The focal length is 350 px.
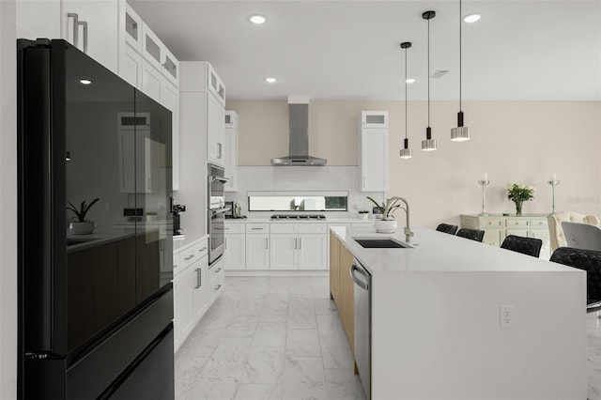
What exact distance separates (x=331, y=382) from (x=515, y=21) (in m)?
3.59

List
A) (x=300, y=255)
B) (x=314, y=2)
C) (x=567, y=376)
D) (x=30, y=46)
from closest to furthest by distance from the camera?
(x=30, y=46), (x=567, y=376), (x=314, y=2), (x=300, y=255)

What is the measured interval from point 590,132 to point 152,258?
7523 mm

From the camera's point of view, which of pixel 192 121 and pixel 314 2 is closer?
pixel 314 2

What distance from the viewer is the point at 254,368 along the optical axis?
2512 millimetres

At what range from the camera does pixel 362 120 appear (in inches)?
224

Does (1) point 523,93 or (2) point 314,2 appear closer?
(2) point 314,2

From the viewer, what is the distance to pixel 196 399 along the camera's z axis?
6.99ft

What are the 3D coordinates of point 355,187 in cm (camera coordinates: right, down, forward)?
(96, -22, 605)

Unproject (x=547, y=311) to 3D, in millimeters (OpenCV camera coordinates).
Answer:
(1235, 555, 1733)

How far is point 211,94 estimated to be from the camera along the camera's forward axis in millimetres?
3783

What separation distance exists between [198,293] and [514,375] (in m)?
2.45

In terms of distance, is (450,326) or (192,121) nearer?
(450,326)

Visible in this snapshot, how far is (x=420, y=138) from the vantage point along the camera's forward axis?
240 inches

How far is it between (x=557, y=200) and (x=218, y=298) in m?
5.93

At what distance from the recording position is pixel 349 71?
4.64 m

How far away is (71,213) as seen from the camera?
3.00 feet

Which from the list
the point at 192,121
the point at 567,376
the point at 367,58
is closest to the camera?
the point at 567,376

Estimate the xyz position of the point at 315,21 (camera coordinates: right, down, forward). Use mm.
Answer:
(137, -1690, 3281)

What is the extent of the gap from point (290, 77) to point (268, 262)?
2773 millimetres

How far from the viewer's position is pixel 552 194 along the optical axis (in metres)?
6.07

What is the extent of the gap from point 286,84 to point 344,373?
402 centimetres

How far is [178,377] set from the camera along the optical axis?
7.80 ft
